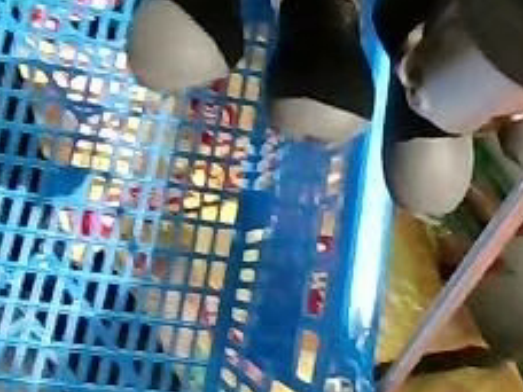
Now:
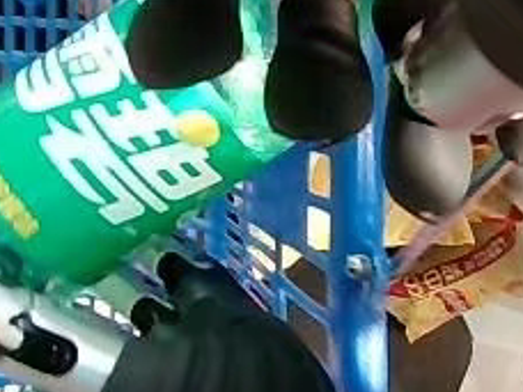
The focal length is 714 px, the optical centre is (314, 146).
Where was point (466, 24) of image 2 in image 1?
on the gripper
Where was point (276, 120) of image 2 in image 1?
moved
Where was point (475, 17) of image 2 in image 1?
on the gripper
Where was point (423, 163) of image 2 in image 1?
on the gripper
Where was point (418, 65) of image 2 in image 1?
on the gripper
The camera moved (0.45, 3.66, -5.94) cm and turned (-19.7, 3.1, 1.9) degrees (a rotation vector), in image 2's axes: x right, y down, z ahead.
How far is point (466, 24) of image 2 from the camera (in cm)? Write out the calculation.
Match in image 1: it moves with the camera, so can't triangulate
Depth by eye ≈ 8.7 cm
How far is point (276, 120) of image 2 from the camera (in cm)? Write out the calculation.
Match in image 1: it moved, so can't triangulate
Depth by eye ≈ 13.1 cm
